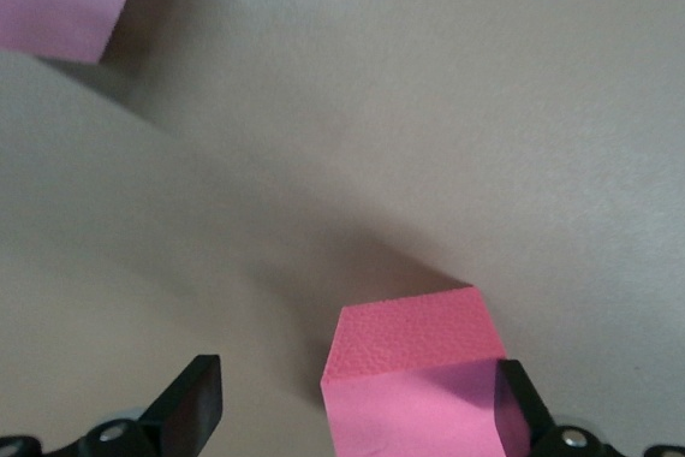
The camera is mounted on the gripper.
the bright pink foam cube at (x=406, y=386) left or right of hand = Right
